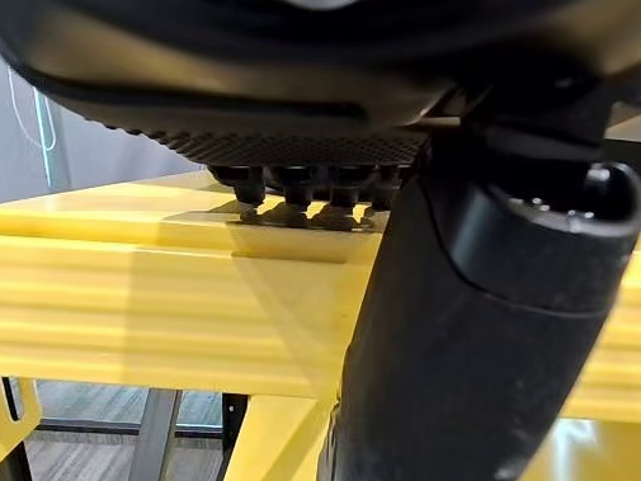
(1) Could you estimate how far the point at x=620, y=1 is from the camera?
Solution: 4.5 cm
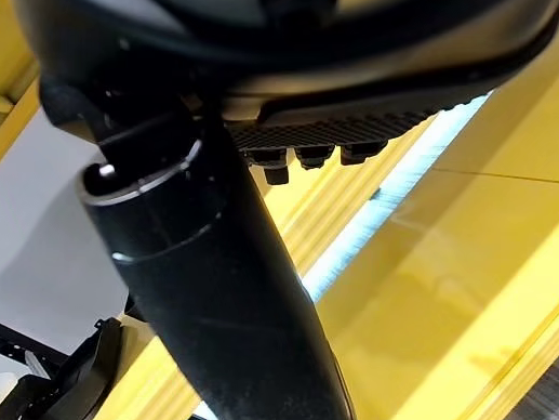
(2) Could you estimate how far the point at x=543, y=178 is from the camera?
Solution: 50.4 cm
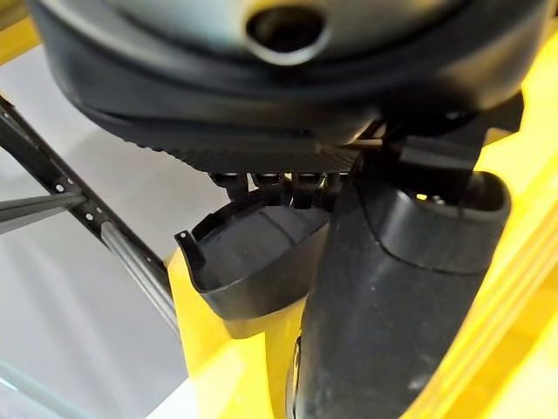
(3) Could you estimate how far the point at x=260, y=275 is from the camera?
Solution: 14.8 cm
